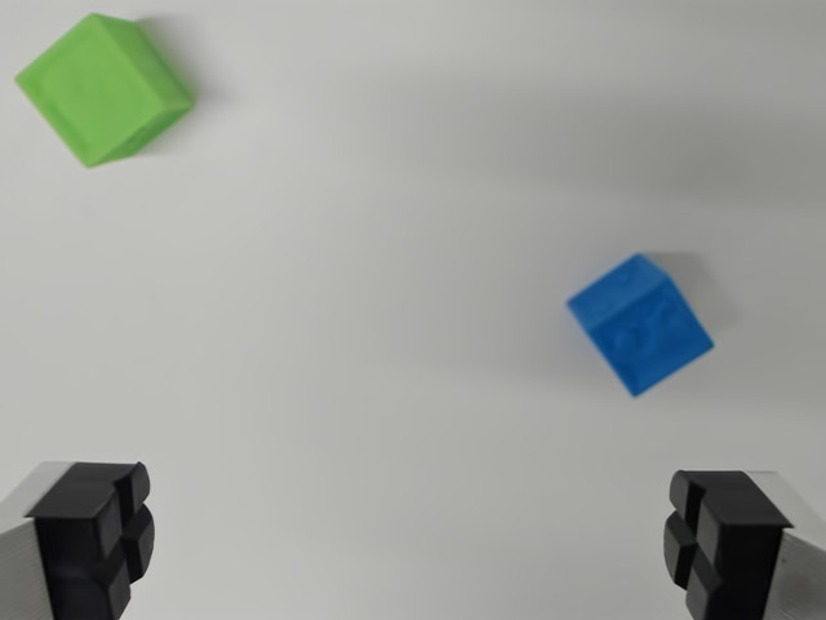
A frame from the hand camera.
Q1. After rotating the image 360 degrees, does the green cube at (107,91) appear to the left of the blue cube at (635,315)?
A1. Yes

Q2. Is the green cube at (107,91)'s pixel column index in the image higher than the blue cube at (635,315)'s?
A2. No

